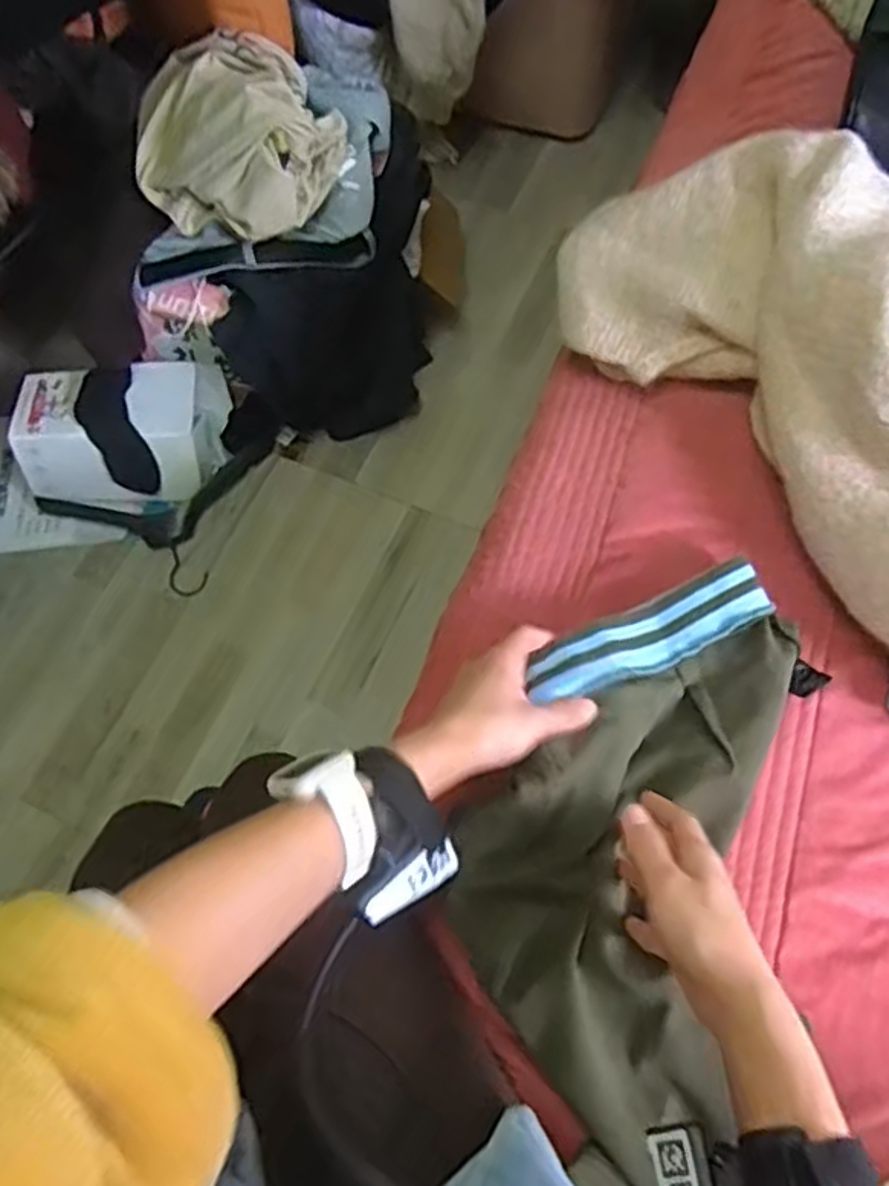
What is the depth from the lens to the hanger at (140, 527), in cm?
122.8
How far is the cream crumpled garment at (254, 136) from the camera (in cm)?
106.2
